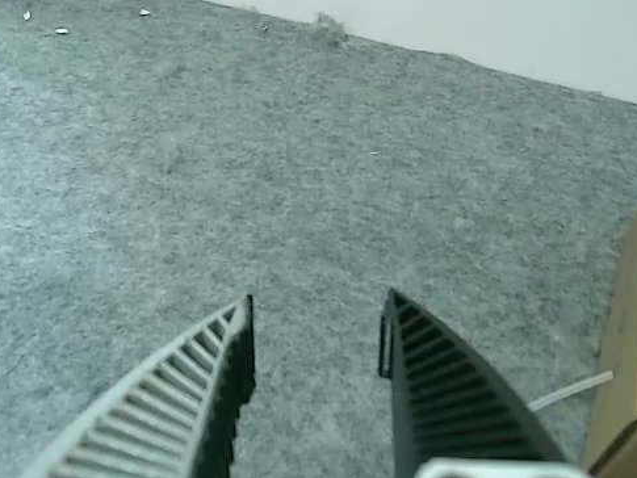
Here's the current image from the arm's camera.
The distance between the lens and the surface at (598, 452) is 22.8 centimeters.
The distance between the lens and the surface at (134, 281) is 28.6 centimeters.
The distance between the lens and the surface at (556, 234) is 32.5 centimeters.
The distance between the lens and the surface at (78, 210) is 31.4 centimeters.
